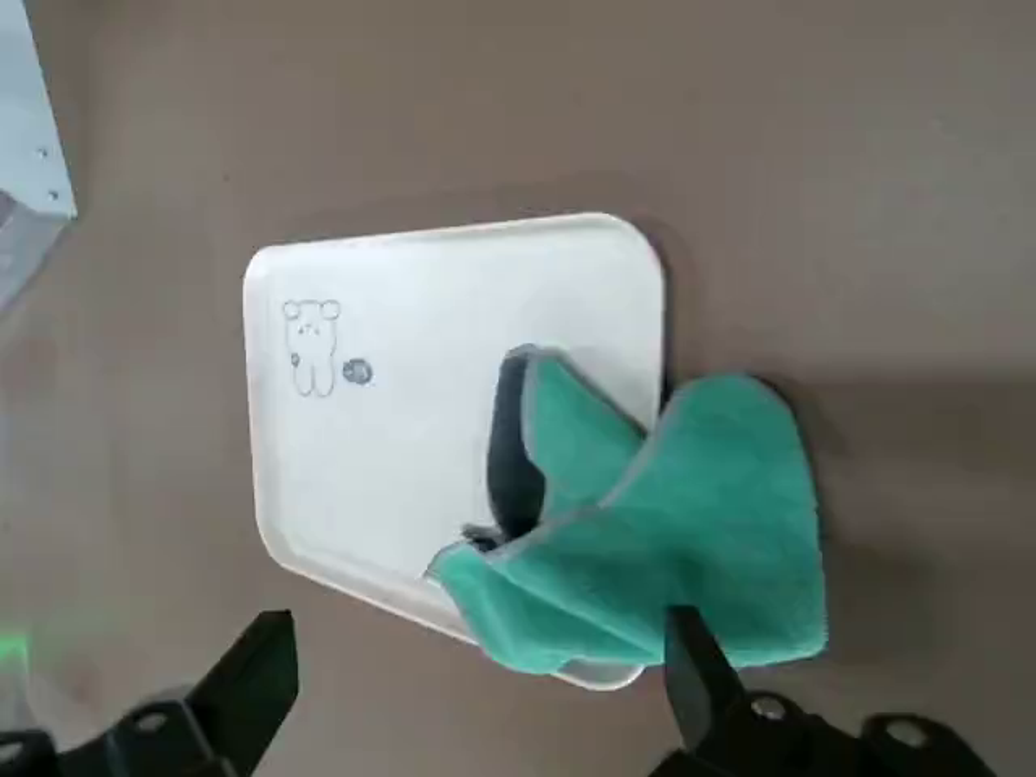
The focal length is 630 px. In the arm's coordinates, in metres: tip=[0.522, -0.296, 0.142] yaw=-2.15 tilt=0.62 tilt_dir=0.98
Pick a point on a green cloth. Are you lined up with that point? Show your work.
Green cloth: at (664, 520)
Going straight down, the gripper lands at: (663, 504)
Error right in the picture ≈ 0.001 m
Error up in the picture ≈ -0.005 m
Picture right, in the arm's axes = (cos(yaw), sin(yaw)) = (cos(-2.15), sin(-2.15)) = (-0.547, -0.837)
Picture up, in the arm's axes = (-sin(yaw), cos(yaw)) = (0.837, -0.547)
Move = error right * picture right + error up * picture up = 0.001 * (-0.547, -0.837) + (-0.005) * (0.837, -0.547) = (-0.005, 0.002) m
Goal = tip + move = (0.522, -0.296) + (-0.005, 0.002) = (0.517, -0.294) m
Length of the move = sqrt((-0.005)^2 + 0.002^2) = 0.005 m
Lined up (within 0.02 m)? 0.005 < 0.02, so yes
